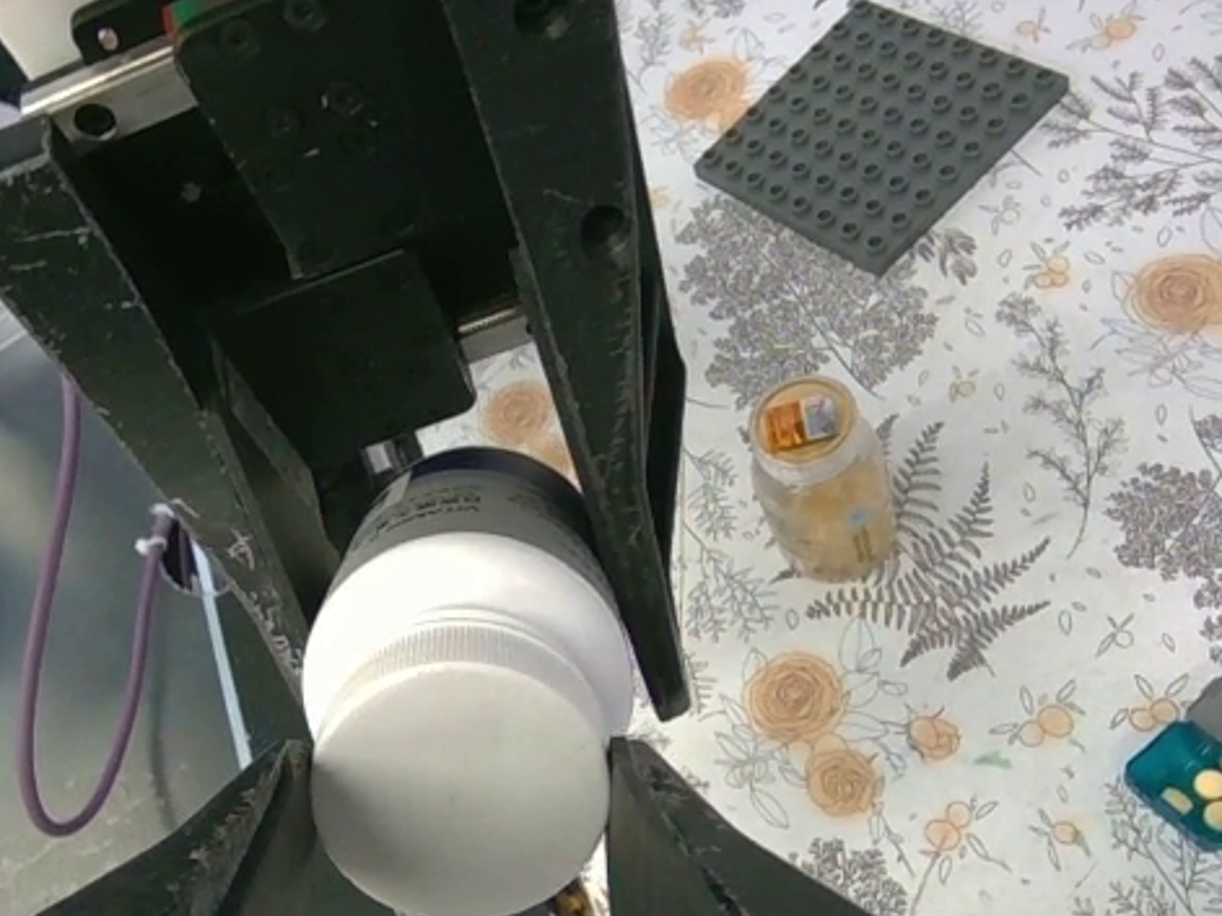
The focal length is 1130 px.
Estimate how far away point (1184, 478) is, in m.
0.442
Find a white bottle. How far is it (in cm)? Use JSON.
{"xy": [465, 670], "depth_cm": 13.9}
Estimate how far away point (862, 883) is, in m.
0.434
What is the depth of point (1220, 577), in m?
0.423
